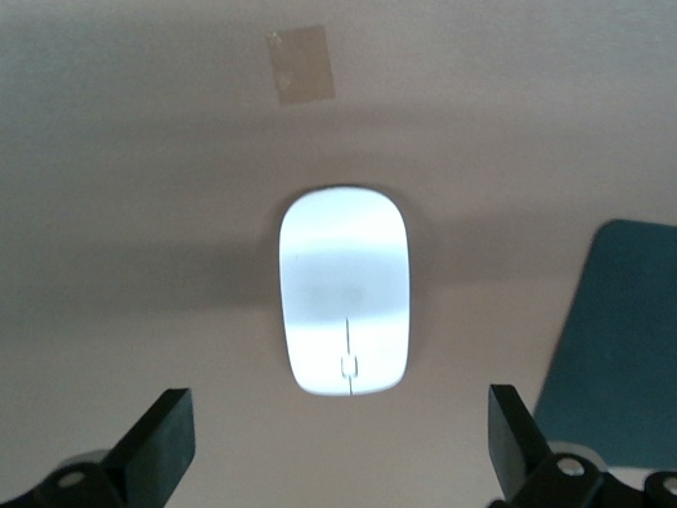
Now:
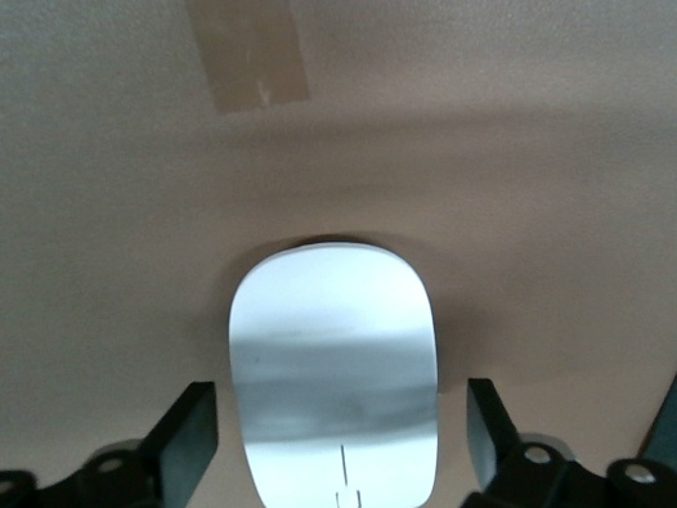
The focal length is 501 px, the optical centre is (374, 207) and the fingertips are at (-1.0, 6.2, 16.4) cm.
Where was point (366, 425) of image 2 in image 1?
[363, 306]
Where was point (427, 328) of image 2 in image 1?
[404, 247]
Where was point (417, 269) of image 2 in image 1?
[399, 207]
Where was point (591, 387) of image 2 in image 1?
[516, 300]
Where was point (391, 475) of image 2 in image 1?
[378, 349]
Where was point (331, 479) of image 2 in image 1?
[338, 346]
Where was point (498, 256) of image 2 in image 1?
[451, 201]
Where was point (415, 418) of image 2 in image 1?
[395, 305]
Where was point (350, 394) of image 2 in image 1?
[353, 287]
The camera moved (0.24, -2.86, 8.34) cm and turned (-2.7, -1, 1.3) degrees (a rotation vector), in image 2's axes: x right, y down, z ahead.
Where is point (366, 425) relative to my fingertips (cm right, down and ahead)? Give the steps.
Match in image 1: (363, 306)
Lens distortion: small
Without the rotation = (363, 306) rotated by (2.7, 1, -1.3) degrees = (374, 282)
Shift in y = 282 - 425 = -143 px
Pixels from centre = 282 - 207 = 75 px
Depth = (focal length · move down - pixels from centre · move ahead) / shift = (501 · (-2.86) - 75 · 8.34) / (-143) = (-1432.86 - 625.5) / (-143) = -2058.36 / (-143) = 14.4 cm
Right of the camera = (x - centre x) · depth / focal length = (366 - 374) · 14.4 / 501 = -0.2 cm
Down from the camera = (y - centre y) · depth / focal length = (425 - 207) · 14.4 / 501 = 6.3 cm
From the fingertips = (right, down, depth) - fingertips = (-0.2, 6.3, 14.4) - (-1.0, 6.2, 16.4) = (0.8, 0.1, -2.0) cm
Would the fingertips close on that exact spot? yes
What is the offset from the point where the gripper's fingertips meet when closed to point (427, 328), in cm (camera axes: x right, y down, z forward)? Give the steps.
Match in image 1: (404, 247)
Lens distortion: small
Without the rotation = (404, 247) rotated by (2.7, 1, -1.3) degrees = (413, 223)
Shift in y = 223 - 328 = -105 px
Pixels from centre = 223 - 207 = 16 px
Depth = (focal length · move down - pixels from centre · move ahead) / shift = (501 · (-2.86) - 16 · 8.34) / (-105) = (-1432.86 - 133.44) / (-105) = -1566.3 / (-105) = 14.9 cm
Right of the camera = (x - centre x) · depth / focal length = (427 - 374) · 14.9 / 501 = 1.6 cm
Down from the camera = (y - centre y) · depth / focal length = (328 - 207) · 14.9 / 501 = 3.6 cm
From the fingertips = (right, down, depth) - fingertips = (1.6, 3.6, 14.9) - (-1.0, 6.2, 16.4) = (2.6, -2.6, -1.5) cm
Would the fingertips close on that exact spot? no
